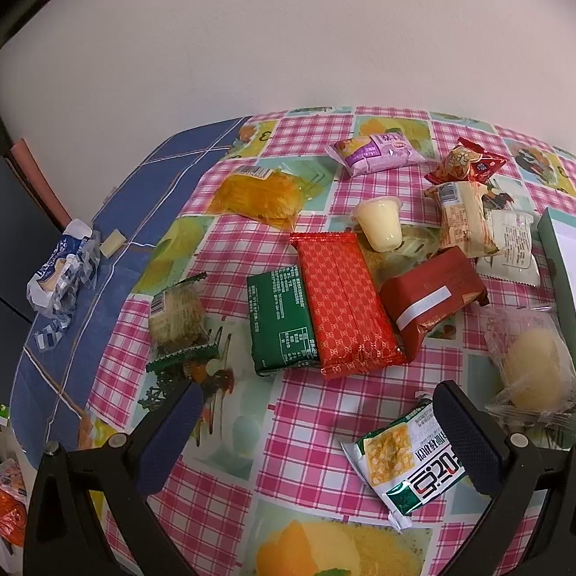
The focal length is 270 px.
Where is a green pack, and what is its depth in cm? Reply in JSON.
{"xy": [279, 322], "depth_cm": 17.9}
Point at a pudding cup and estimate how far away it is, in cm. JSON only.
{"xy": [382, 219], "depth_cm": 20.7}
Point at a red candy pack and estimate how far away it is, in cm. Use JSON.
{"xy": [466, 164], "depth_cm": 22.1}
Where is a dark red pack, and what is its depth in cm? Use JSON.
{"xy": [432, 296], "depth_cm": 17.1}
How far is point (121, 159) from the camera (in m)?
0.577
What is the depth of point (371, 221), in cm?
21.0
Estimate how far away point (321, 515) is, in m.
0.133
